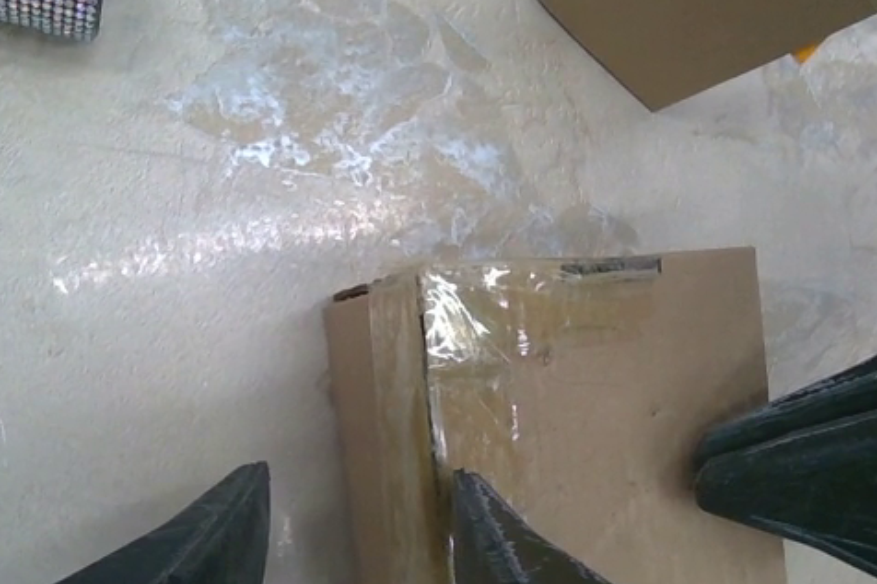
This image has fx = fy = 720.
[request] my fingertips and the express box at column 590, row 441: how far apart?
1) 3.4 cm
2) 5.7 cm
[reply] 2)
